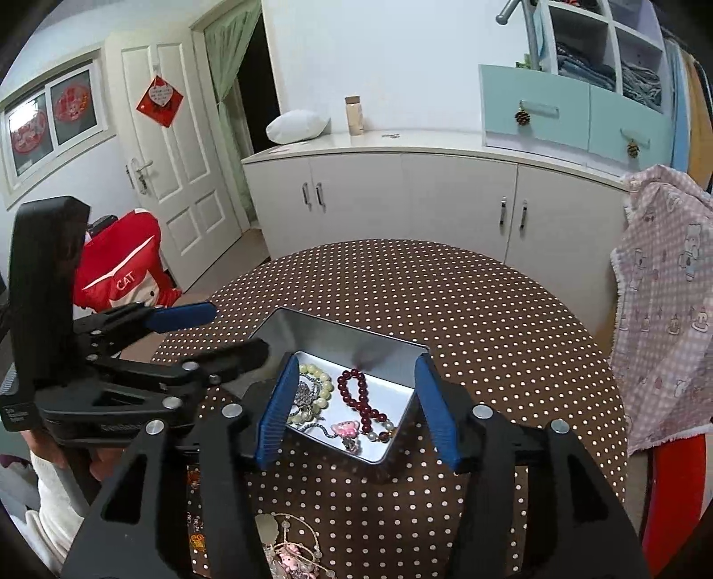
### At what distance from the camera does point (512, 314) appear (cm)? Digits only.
27.9

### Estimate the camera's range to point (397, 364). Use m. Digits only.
0.216

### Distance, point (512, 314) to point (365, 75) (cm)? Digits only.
132.5

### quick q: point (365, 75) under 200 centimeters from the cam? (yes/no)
Yes.

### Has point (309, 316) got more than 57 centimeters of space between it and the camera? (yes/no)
No.

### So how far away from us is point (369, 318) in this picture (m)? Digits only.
0.311

